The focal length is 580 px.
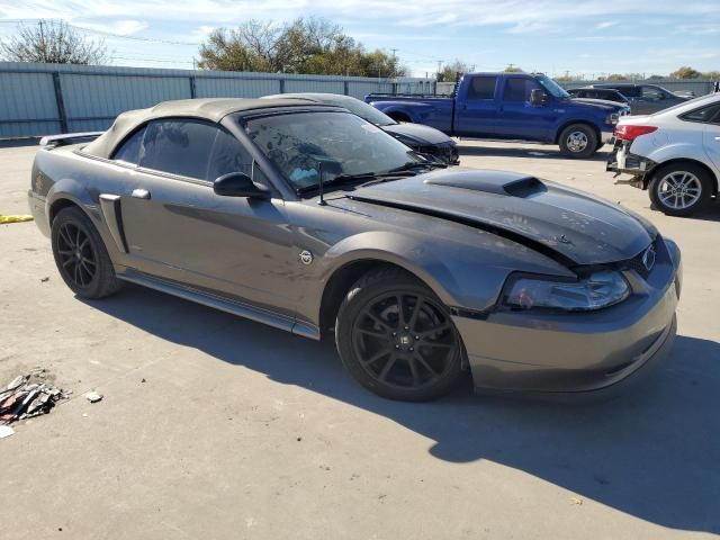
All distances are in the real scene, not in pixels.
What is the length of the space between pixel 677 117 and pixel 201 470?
7.30m

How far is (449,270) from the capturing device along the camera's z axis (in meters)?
2.76

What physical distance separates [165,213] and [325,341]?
1362 mm

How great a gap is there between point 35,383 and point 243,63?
4576cm

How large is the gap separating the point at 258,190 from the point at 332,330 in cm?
93

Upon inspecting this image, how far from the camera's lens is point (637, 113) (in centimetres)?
1945

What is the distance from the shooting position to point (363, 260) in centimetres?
304

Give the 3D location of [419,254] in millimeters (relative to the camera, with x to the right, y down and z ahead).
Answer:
(289, -74, 2830)

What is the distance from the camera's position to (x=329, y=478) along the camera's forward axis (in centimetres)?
257

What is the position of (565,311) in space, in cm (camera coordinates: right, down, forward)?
(93, 19, 261)

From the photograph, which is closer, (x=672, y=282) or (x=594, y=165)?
(x=672, y=282)

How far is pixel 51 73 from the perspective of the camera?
65.7 ft

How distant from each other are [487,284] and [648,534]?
1176 millimetres

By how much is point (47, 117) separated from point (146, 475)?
21.1 metres

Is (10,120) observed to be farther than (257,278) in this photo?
Yes

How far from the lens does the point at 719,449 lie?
2.72m

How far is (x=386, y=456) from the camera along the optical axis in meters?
2.71

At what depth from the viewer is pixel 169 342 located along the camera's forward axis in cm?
394

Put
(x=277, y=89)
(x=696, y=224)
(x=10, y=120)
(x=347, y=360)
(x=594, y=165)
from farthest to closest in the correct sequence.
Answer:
(x=277, y=89), (x=10, y=120), (x=594, y=165), (x=696, y=224), (x=347, y=360)

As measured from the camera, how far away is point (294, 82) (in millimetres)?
27781

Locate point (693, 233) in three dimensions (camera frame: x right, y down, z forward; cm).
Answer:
(385, -42, 669)

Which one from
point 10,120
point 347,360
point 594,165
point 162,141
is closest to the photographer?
point 347,360

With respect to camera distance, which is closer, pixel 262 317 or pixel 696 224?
pixel 262 317
